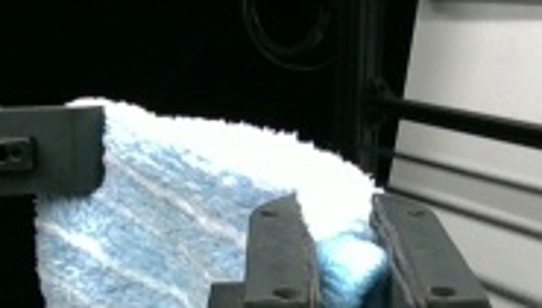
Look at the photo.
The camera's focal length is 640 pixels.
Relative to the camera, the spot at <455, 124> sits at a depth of 50.2 inches.
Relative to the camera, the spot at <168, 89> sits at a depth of 53.3 inches.
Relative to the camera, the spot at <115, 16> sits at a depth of 48.7 inches.
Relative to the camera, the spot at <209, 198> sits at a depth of 5.9 inches.
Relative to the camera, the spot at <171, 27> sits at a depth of 51.8 inches.
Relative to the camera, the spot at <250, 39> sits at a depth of 56.4 inches.
